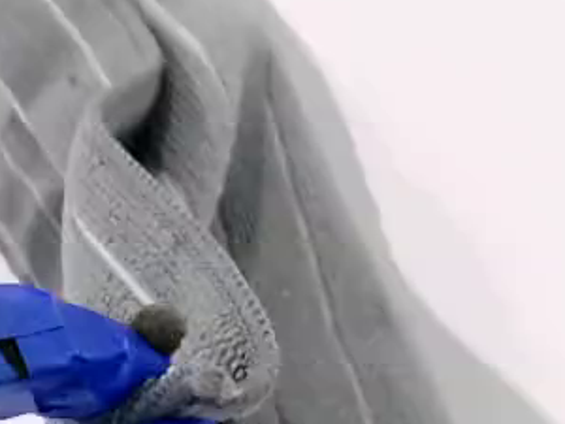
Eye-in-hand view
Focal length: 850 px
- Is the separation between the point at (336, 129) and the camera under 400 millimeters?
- yes
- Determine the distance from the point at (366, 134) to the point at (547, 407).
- 99 millimeters
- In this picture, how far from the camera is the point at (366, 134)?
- I'd say 272 millimeters.
